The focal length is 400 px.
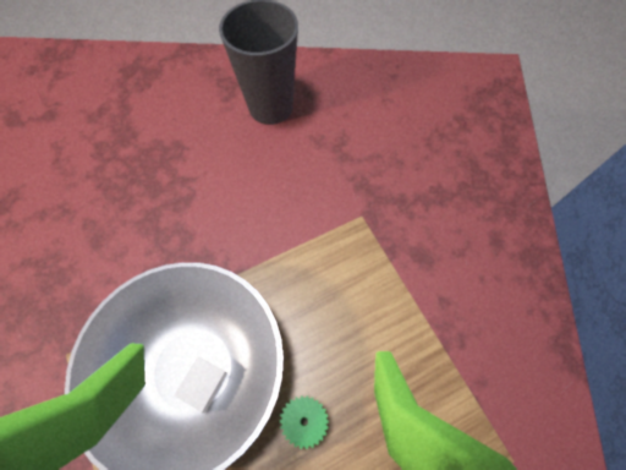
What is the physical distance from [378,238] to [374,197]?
0.153 ft

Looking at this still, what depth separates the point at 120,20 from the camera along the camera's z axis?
174.8 centimetres

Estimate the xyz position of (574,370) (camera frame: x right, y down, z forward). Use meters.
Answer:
(0.230, 0.119, 0.349)

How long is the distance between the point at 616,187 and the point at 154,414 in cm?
78.1

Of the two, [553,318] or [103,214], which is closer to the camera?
[553,318]

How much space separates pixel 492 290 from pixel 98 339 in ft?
1.164

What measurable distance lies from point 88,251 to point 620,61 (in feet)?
6.781

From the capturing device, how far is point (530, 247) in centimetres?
39.6

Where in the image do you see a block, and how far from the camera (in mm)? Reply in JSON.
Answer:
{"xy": [201, 384], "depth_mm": 328}

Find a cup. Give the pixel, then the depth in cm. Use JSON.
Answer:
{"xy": [267, 69], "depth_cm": 37.4}

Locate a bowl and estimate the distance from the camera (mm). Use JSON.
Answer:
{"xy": [173, 340], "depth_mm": 357}

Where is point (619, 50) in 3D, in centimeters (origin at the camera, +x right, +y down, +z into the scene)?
(128.1, -76.9, 165.3)

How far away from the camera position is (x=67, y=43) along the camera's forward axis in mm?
516

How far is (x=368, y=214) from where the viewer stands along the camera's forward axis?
412 mm

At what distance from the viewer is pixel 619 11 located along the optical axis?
1.748 meters

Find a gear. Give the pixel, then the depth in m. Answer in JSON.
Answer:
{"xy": [295, 426], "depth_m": 0.311}

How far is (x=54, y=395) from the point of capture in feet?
1.126

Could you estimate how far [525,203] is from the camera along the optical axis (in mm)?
416

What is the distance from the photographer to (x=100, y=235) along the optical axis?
0.405 m

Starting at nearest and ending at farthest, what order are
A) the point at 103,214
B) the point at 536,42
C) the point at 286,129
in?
the point at 103,214
the point at 286,129
the point at 536,42

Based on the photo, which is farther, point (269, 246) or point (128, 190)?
point (128, 190)
